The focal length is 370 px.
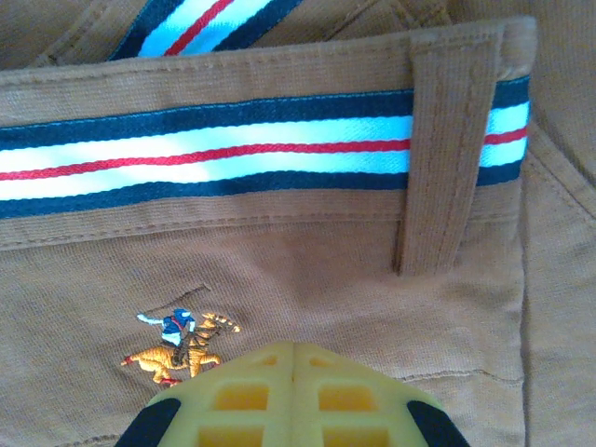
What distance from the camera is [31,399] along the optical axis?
101 mm

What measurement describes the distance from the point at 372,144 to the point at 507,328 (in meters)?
0.07

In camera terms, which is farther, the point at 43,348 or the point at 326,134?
the point at 43,348

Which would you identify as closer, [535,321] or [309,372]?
[309,372]

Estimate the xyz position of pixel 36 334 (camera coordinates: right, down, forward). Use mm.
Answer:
(-67, 29, 96)

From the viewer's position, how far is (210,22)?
76mm

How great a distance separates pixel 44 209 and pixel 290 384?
0.07 metres

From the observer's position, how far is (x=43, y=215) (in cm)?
8.3

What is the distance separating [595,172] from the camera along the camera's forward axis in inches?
3.56

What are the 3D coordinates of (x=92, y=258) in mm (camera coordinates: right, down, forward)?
(-48, 8, 88)

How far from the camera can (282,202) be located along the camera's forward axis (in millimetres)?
84

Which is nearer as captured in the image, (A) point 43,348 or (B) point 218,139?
(B) point 218,139

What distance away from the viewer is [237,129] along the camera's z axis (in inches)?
2.92

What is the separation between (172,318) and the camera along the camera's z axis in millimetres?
97

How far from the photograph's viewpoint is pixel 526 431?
12.5 centimetres

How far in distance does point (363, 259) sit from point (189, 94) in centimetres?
5.5

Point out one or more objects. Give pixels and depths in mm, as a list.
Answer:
- waistband (233, 140): 75 mm

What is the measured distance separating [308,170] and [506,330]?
0.239ft
